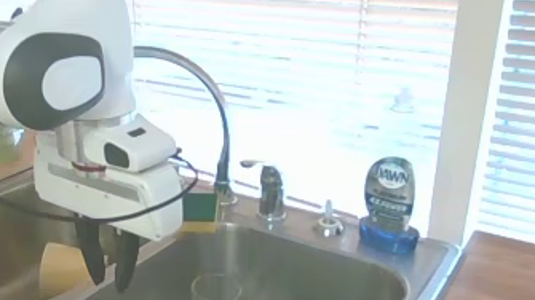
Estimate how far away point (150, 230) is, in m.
0.646
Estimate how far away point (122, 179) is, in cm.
63.2
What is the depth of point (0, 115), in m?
0.545
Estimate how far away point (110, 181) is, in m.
0.663
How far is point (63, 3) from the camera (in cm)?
56.4
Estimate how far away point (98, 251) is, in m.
0.753
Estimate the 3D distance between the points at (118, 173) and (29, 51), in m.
0.157
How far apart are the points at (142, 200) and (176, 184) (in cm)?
4.0
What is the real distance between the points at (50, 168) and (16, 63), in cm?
21.9
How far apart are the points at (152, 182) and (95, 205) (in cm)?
9.7
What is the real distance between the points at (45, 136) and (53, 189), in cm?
6.2
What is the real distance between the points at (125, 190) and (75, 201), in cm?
8.5
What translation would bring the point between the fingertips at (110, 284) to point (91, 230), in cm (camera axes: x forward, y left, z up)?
-2.2, 1.9, 6.6
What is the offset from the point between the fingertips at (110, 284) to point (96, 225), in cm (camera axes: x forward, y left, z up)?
-1.8, 1.4, 7.2
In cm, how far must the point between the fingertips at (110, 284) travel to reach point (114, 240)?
7.8
